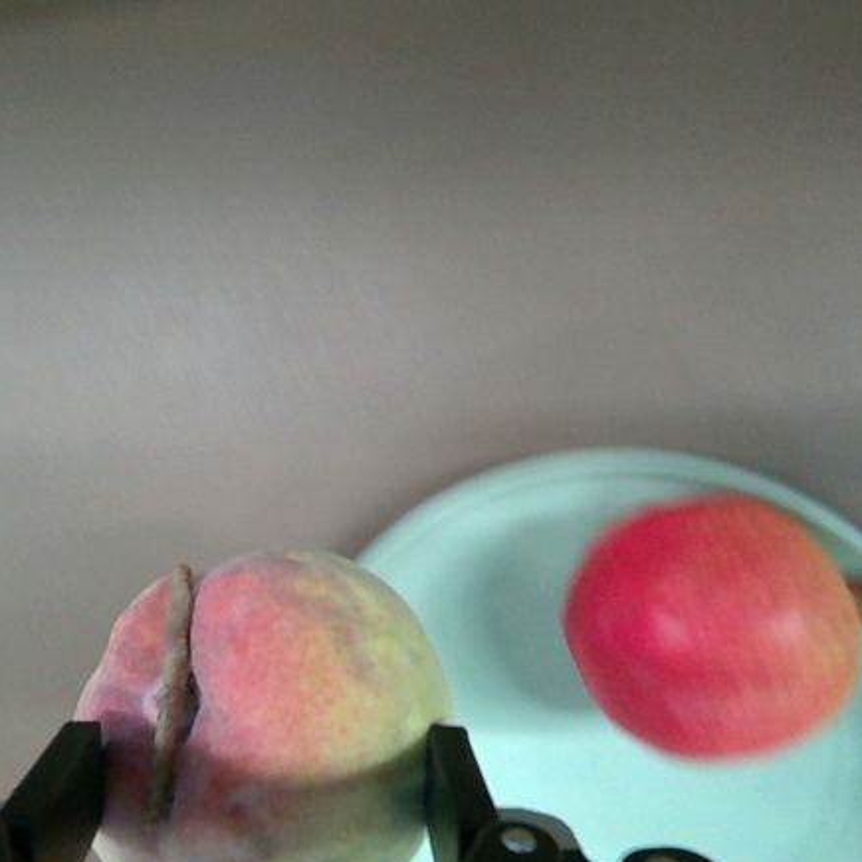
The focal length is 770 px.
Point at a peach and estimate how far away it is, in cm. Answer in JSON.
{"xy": [264, 694], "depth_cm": 14.3}
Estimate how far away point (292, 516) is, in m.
0.302
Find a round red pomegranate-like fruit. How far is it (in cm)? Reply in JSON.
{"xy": [714, 623], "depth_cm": 20.3}
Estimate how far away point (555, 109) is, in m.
0.264
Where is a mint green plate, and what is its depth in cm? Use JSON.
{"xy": [827, 827], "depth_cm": 26.5}
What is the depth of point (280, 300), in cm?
29.3
